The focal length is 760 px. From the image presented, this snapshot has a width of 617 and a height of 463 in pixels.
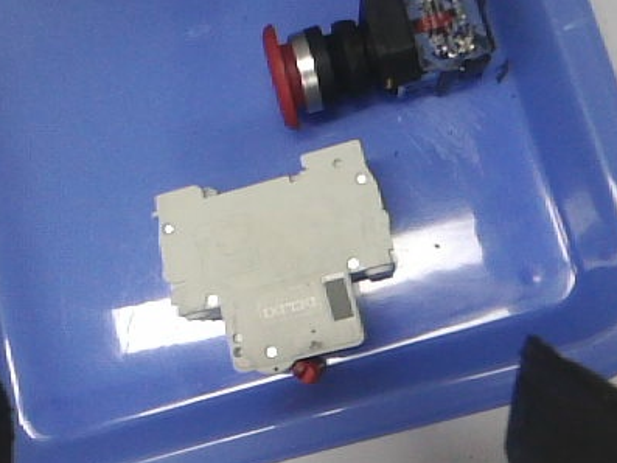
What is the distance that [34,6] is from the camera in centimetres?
31.5

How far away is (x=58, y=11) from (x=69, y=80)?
30 mm

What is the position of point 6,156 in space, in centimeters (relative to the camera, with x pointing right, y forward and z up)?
(-12.4, 30.8, 3.1)

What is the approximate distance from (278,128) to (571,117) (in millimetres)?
104

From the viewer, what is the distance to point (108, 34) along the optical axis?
1.016 feet

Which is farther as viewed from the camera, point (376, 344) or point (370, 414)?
point (376, 344)

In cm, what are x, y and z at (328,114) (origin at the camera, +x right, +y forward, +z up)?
(0.8, 29.3, 4.5)

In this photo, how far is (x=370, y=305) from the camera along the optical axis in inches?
11.10

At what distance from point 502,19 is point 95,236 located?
0.576 feet

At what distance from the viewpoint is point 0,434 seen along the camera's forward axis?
10.0 cm

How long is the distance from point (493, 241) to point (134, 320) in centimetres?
13.8

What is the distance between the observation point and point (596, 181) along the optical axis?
0.26m

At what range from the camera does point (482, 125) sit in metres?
0.29

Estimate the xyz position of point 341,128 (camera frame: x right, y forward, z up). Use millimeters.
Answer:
(12, 292, 39)

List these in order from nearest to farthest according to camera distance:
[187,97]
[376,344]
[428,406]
[428,406] < [376,344] < [187,97]

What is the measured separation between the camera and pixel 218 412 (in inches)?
10.73

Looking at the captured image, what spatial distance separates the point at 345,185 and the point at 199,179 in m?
0.07

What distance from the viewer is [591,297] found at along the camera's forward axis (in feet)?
0.87

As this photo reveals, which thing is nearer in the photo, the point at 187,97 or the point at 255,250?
the point at 255,250

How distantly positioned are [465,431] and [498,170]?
9.5 cm

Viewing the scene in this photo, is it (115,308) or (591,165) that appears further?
(115,308)

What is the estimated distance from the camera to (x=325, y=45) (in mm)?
264

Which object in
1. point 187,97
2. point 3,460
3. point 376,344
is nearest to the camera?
point 3,460
